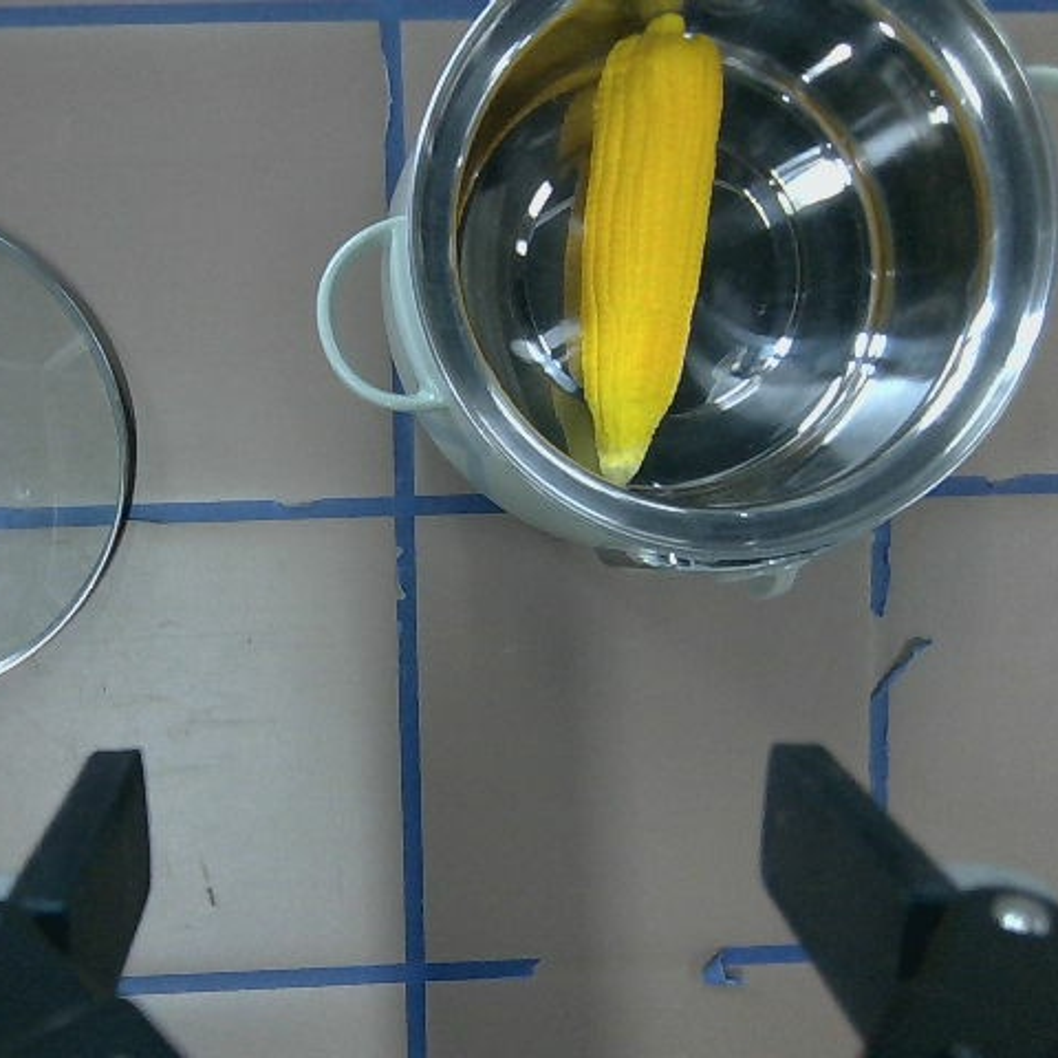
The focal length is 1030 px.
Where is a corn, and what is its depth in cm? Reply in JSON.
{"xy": [657, 104], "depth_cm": 40.7}
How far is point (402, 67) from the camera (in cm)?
48.9
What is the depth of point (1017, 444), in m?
0.51
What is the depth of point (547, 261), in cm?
46.0
